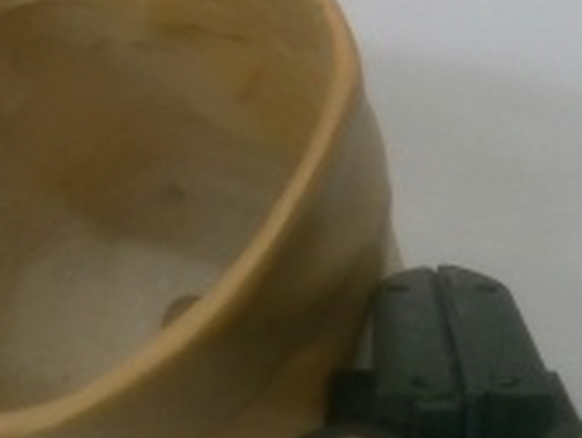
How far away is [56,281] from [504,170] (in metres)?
0.092

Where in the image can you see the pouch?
(156,377)

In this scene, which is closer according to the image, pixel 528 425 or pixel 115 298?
pixel 528 425

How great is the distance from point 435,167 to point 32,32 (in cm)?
8.7

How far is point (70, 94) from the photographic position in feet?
0.383

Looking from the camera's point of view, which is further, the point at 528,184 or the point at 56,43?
the point at 528,184

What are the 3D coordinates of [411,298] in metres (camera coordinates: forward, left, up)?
(0.096, -0.016, -0.010)

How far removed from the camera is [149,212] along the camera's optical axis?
0.151m

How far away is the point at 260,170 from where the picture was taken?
5.47 inches

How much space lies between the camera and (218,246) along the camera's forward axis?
154mm

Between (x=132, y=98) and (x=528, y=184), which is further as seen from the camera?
(x=528, y=184)

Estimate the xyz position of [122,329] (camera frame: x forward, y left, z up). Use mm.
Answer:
(148, 32, -22)

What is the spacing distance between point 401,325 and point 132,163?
6.9cm

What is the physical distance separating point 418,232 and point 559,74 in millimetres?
52

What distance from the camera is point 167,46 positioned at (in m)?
0.106

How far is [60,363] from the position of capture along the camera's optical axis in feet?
0.468

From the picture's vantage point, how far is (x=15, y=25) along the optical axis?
0.337ft

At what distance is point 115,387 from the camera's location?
65mm
